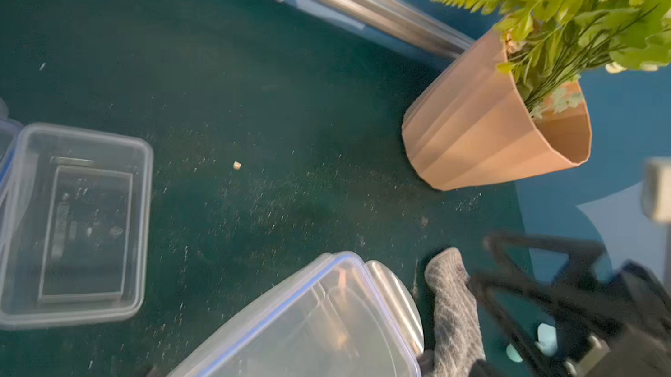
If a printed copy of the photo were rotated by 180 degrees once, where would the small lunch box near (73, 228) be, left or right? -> Right
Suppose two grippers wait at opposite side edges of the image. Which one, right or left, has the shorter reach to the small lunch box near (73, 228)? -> Left
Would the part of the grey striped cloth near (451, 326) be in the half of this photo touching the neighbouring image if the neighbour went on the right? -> Yes
